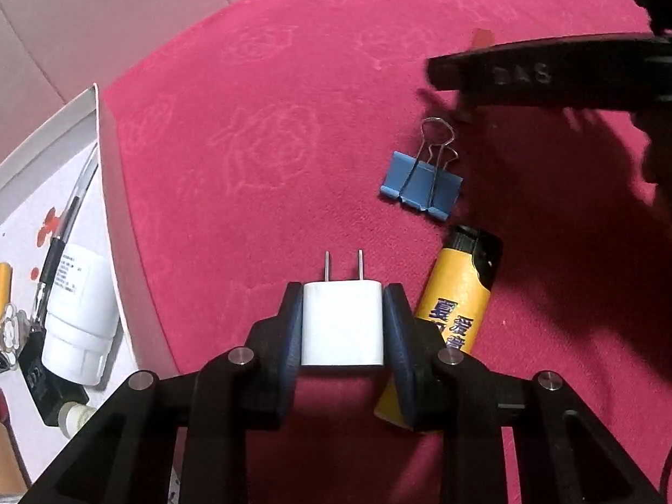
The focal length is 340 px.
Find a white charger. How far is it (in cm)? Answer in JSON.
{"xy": [342, 314], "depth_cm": 10.4}
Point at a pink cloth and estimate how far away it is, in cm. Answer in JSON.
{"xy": [260, 130], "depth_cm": 18.4}
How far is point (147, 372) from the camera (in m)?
0.07
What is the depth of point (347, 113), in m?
0.18
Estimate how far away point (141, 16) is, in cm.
23.3
